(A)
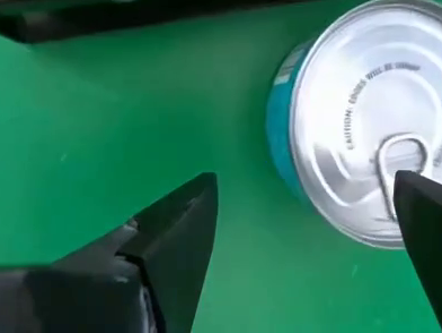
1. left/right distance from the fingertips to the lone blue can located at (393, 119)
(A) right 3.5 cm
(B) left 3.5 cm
(A)
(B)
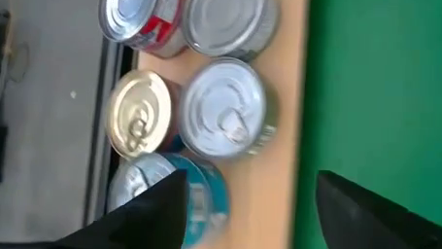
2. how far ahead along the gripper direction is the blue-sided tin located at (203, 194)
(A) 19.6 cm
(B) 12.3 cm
(B)
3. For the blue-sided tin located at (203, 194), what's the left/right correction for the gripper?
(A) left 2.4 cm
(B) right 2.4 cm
(A)
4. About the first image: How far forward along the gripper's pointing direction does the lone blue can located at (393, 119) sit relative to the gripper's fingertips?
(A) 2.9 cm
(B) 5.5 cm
(A)
